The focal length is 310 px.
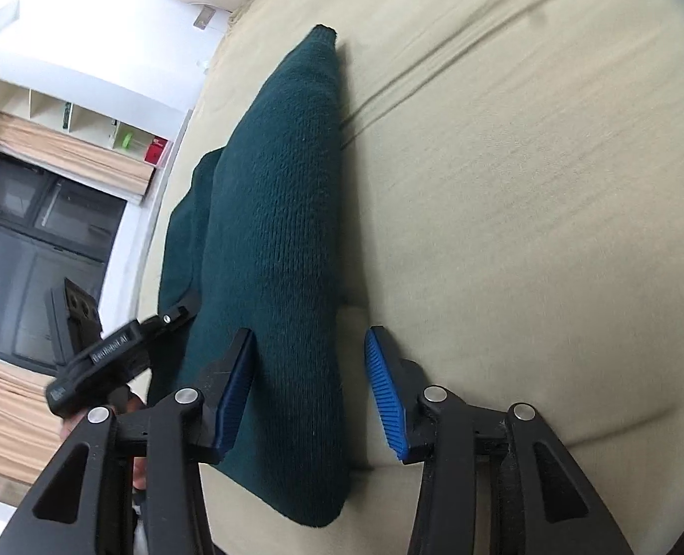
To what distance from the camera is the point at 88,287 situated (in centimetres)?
226.5

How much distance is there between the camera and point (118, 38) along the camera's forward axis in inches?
49.99

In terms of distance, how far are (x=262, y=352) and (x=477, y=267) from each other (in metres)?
0.088

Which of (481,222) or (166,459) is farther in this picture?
(481,222)

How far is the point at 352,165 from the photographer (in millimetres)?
162

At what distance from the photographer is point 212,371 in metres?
0.089

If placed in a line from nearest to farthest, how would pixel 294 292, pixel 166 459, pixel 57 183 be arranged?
pixel 166 459 → pixel 294 292 → pixel 57 183

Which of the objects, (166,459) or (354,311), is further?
(354,311)

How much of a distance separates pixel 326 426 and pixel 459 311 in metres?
0.065

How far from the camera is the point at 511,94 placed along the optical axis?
0.100 m

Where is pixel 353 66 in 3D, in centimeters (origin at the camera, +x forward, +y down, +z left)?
(19.2, -15.7, -1.2)

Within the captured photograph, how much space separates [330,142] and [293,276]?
75mm

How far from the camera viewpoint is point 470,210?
0.356 feet

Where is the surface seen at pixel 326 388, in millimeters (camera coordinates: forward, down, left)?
(112, 42, 6)

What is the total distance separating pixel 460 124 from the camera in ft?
0.387

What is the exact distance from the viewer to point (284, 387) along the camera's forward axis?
0.111 metres

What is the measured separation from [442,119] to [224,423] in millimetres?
148

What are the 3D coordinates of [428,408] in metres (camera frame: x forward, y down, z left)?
(0.075, 0.035, -0.023)

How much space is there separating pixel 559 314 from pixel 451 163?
2.95 inches

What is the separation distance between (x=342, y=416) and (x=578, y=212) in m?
0.113

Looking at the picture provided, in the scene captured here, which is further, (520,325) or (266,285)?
(266,285)

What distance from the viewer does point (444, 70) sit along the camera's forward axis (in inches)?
5.11

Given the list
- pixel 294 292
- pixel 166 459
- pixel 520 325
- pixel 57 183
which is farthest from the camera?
pixel 57 183
